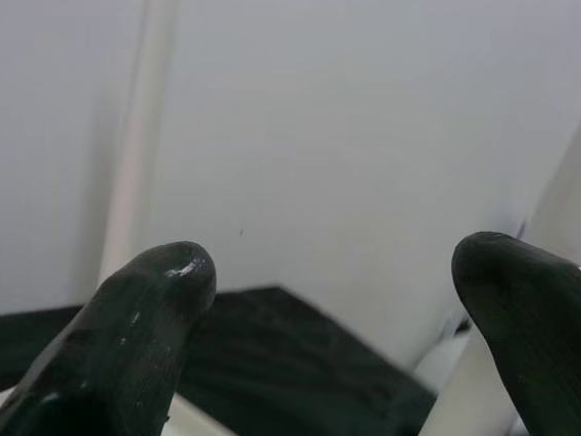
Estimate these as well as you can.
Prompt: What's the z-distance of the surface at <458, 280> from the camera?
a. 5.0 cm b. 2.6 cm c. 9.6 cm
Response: c

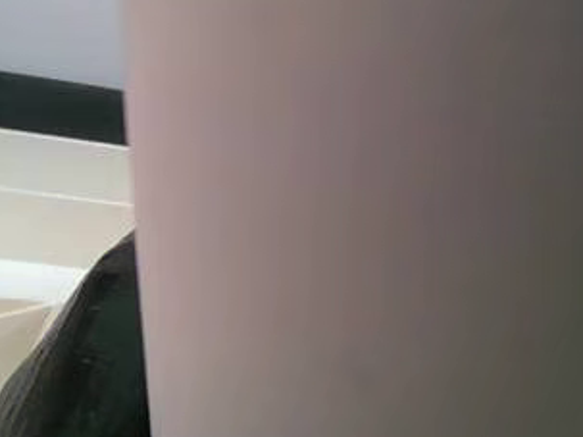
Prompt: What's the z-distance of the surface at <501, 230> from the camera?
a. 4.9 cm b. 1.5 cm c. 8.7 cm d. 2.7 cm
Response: a

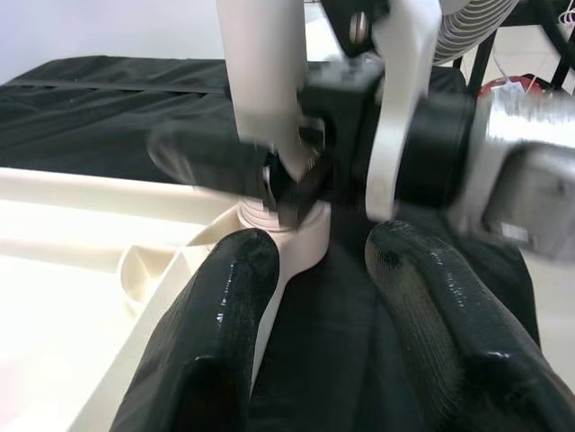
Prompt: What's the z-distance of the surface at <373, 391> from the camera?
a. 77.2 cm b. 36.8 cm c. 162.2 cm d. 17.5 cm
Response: d

